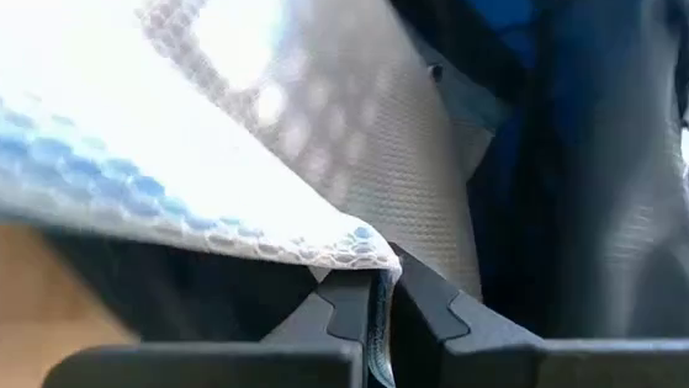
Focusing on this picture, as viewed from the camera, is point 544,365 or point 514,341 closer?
point 544,365

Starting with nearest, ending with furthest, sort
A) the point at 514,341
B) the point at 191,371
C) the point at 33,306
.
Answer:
the point at 191,371 < the point at 514,341 < the point at 33,306

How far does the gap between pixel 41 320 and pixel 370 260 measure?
0.109m

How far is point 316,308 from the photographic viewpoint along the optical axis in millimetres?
68

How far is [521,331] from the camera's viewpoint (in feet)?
0.205

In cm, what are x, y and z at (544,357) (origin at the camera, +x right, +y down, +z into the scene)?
(1.8, 1.5, 3.6)

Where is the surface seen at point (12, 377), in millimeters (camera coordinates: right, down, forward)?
(-99, 55, 116)

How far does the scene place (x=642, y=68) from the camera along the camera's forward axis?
0.153 metres

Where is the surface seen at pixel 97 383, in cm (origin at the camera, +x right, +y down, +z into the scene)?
(-2.1, 1.7, 3.4)

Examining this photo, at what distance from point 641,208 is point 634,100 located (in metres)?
0.042

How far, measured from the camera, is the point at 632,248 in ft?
0.456

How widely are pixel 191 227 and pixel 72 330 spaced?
0.081 m

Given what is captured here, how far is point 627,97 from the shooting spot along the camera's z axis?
0.499 feet

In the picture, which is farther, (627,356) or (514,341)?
(514,341)

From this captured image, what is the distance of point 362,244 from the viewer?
8.8 cm

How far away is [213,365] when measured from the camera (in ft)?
0.110

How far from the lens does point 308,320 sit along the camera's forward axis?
0.063m

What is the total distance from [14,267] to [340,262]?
0.348 feet

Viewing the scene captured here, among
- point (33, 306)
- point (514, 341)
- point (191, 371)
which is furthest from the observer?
point (33, 306)

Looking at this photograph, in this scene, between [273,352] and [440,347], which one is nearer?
[273,352]

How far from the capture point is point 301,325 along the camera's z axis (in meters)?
0.062
